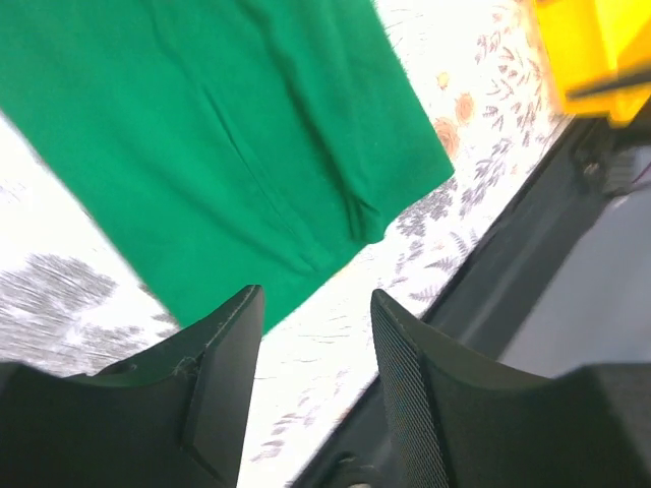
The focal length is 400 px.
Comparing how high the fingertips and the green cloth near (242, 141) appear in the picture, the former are lower.
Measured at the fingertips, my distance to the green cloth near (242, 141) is 6 inches.
